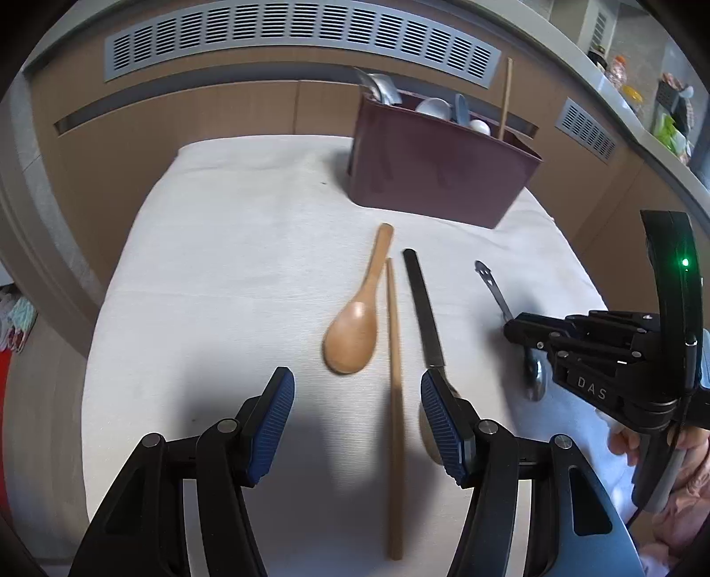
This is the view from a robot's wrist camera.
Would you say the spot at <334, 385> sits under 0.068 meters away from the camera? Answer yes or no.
no
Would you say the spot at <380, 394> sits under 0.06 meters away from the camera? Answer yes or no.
no
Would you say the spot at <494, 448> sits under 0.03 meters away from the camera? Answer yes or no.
no
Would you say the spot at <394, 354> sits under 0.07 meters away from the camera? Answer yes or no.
no
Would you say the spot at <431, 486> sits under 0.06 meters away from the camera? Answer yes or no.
no
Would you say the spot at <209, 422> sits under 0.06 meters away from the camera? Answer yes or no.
no
